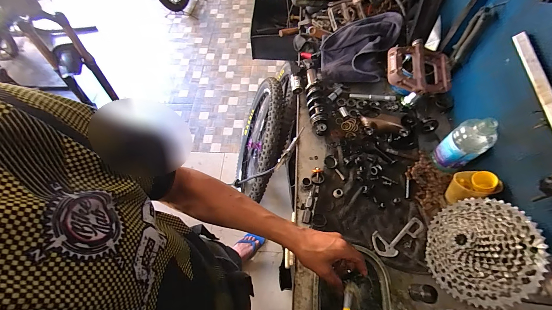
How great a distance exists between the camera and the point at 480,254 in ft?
1.434

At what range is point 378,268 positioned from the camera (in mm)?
527

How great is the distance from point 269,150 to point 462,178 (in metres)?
0.609

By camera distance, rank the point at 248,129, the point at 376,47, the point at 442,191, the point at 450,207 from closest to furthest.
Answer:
the point at 450,207
the point at 442,191
the point at 376,47
the point at 248,129

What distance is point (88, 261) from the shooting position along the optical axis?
0.642 feet

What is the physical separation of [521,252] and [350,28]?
67.4 cm

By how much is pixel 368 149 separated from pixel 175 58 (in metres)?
1.913

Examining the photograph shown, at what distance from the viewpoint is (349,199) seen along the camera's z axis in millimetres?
606

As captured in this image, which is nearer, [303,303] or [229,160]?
[303,303]

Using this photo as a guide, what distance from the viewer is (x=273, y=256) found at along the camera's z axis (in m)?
1.347

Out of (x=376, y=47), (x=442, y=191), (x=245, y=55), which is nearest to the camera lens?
(x=442, y=191)

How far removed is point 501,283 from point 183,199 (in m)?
0.548

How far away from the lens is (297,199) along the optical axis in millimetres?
615

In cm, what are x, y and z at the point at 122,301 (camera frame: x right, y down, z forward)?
(-13.4, 12.8, 21.7)

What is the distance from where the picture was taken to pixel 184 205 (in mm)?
432

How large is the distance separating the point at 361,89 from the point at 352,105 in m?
0.063

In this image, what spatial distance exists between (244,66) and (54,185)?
6.267 feet

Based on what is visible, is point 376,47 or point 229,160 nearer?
point 376,47

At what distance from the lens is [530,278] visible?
0.389m

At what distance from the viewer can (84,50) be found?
1.263 m

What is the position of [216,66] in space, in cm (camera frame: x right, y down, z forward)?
(-47.0, -70.2, 198.2)

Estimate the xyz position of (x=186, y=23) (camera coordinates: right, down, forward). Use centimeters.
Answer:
(-81.6, -119.8, 227.5)

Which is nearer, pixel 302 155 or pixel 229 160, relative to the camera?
pixel 302 155
